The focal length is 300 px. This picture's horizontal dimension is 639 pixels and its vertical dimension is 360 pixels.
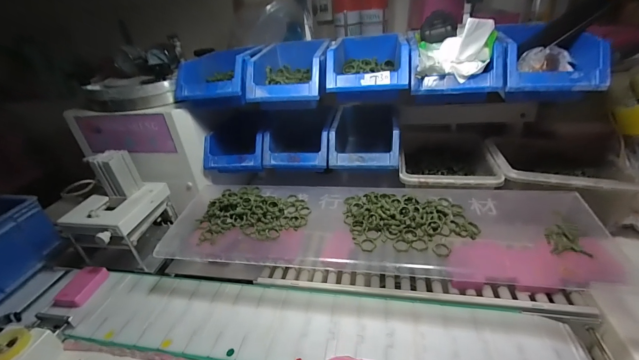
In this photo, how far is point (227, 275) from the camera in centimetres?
53.7

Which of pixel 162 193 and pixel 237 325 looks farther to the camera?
pixel 162 193

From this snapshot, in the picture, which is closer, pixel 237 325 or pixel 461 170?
pixel 237 325

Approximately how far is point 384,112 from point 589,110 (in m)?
0.354

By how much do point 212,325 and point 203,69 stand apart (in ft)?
1.474

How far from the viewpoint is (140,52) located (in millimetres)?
611

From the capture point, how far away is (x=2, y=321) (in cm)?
42.8

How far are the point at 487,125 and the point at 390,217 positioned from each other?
14.63 inches

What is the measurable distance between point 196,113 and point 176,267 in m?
0.288

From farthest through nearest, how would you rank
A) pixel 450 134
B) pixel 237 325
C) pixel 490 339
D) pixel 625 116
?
pixel 450 134
pixel 625 116
pixel 237 325
pixel 490 339

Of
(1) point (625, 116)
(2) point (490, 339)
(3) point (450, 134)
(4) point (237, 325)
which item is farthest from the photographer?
(3) point (450, 134)

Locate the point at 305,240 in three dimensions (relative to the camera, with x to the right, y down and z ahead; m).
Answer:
(-0.026, 0.116, 0.571)

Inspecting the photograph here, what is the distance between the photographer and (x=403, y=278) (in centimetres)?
47.8

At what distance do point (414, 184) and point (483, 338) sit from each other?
232 millimetres

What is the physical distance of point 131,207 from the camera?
53.9cm

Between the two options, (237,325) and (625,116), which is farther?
(625,116)

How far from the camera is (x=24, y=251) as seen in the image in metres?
0.539

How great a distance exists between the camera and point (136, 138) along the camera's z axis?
558 millimetres

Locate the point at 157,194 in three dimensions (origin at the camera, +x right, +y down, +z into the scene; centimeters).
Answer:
(-30.2, 2.8, 55.8)

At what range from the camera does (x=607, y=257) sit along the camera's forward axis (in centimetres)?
43.3

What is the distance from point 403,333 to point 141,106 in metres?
0.599

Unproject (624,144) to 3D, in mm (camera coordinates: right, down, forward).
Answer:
(493, -58, 484)

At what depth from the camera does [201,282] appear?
1.622 feet
